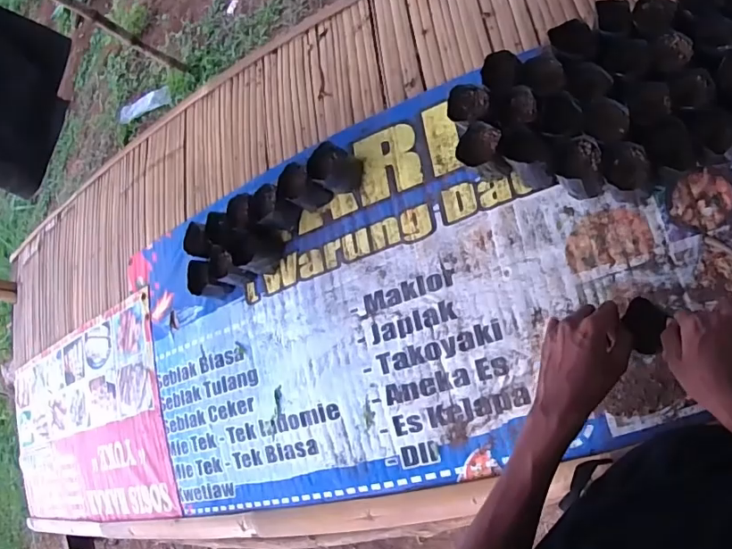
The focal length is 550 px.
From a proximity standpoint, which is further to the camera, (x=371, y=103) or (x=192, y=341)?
(x=192, y=341)

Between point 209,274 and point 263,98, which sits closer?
point 209,274

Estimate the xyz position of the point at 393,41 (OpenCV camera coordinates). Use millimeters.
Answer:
(26, -394, 882)

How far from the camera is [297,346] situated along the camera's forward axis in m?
0.881

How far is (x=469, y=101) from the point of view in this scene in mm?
702

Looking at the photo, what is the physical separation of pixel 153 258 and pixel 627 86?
98.5 centimetres

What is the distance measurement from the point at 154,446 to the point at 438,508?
0.667 m

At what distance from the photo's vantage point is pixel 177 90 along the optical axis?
291.1 cm

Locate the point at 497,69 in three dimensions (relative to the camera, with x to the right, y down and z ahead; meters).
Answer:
(0.164, -0.275, 0.684)

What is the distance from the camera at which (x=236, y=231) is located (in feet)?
2.969

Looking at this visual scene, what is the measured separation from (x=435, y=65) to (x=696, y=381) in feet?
2.041

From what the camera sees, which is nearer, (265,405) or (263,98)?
(265,405)

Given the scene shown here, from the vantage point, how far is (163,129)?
1.244 m

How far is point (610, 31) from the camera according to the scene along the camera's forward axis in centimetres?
60.9

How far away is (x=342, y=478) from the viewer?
80.5cm

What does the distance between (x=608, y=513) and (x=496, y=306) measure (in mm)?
360

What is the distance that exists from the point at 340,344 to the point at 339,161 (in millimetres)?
274

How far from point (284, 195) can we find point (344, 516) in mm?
499

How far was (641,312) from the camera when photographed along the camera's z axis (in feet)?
1.686

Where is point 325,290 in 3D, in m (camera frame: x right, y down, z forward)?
(-0.065, 0.025, 0.862)

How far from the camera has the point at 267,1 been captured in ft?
9.000
